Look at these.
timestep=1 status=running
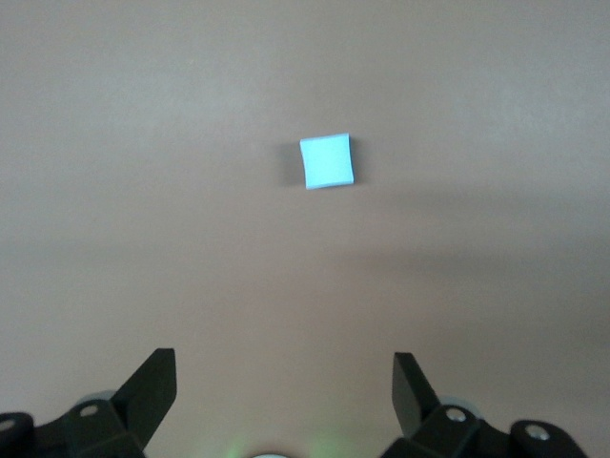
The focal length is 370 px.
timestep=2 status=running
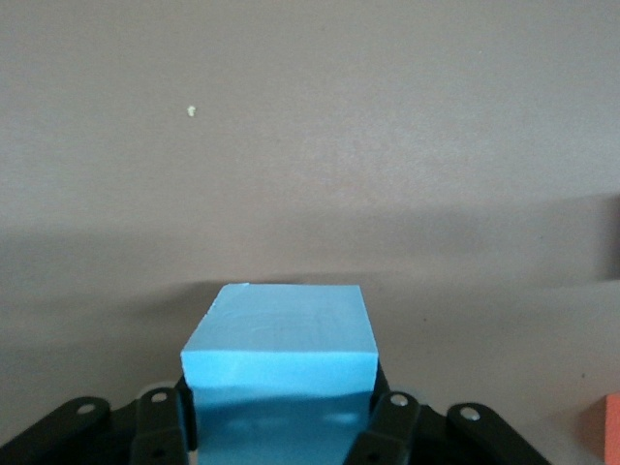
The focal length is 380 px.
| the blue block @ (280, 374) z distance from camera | 114 mm |
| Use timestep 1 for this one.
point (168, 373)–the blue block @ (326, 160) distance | 366 mm |
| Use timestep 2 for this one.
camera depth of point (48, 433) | 95 mm |
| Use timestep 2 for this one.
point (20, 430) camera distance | 187 mm |
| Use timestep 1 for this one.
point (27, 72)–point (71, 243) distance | 244 mm |
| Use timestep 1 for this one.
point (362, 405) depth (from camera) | 603 mm |
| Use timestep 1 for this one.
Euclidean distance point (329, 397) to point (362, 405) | 57 mm |
